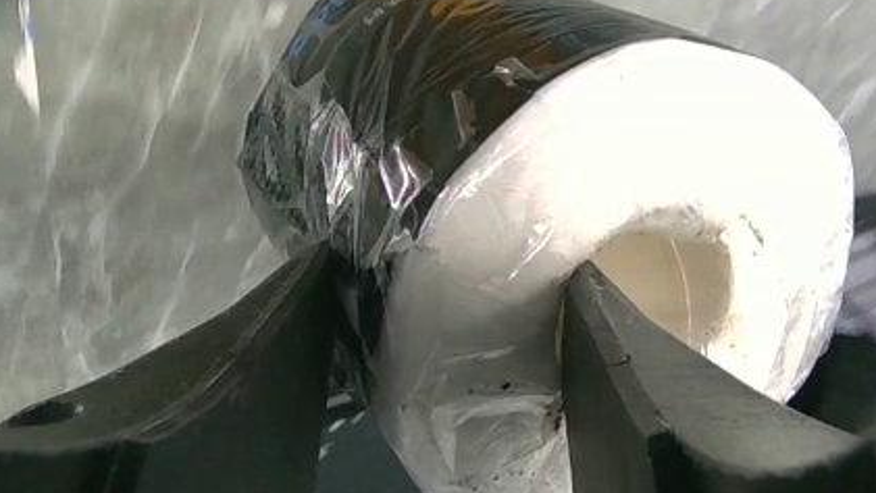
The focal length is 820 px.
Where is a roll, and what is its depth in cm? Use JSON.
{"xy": [479, 132], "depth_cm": 12.4}
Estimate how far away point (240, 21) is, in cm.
30.0
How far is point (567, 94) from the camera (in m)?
0.12
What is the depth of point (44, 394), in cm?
27.6
